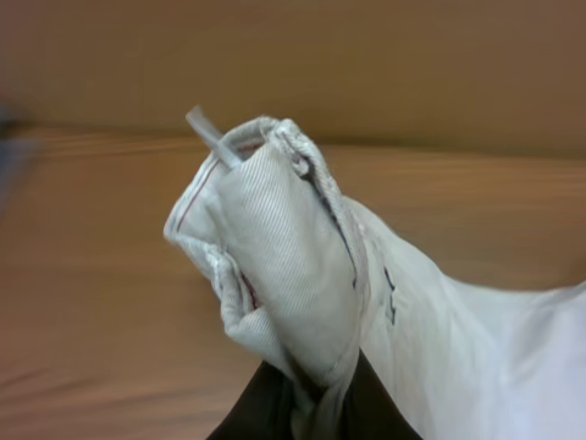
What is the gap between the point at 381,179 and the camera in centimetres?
40.1

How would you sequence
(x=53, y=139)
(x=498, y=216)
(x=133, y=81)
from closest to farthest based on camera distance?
(x=498, y=216), (x=133, y=81), (x=53, y=139)

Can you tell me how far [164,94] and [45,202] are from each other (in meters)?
0.165

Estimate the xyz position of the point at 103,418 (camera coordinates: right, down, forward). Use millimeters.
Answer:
(-143, 151, 307)

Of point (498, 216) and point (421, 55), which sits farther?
point (498, 216)

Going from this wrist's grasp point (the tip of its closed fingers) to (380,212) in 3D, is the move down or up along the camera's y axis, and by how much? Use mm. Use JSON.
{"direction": "up", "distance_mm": 42}

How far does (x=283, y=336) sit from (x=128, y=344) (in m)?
0.301

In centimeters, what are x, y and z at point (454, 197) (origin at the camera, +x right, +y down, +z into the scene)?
(16.0, -2.2, 38.3)

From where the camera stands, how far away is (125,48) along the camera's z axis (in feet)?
1.186

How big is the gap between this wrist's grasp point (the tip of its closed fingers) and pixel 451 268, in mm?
286

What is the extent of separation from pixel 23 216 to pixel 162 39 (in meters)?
0.229

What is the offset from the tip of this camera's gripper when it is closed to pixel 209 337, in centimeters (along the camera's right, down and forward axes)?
(-7.4, 6.3, 23.7)

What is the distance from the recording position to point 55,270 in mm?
376

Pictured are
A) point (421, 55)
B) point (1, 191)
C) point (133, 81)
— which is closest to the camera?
point (421, 55)

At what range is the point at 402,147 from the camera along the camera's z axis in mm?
421

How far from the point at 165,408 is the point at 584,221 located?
1.322 ft

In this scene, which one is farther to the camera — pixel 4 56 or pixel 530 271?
pixel 4 56

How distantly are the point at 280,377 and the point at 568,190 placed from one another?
41.5 cm

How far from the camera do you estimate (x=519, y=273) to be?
338 millimetres

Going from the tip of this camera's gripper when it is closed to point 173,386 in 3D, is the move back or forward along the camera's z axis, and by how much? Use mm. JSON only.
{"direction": "forward", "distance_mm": 220}

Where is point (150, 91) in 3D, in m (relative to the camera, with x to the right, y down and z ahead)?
(-0.142, -0.129, 0.404)

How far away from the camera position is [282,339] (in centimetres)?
7.8

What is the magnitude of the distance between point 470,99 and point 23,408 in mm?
464

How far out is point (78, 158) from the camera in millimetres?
446

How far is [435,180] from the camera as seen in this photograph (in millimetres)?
395

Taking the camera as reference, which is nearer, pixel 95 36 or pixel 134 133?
pixel 95 36

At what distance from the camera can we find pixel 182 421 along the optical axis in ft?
0.989
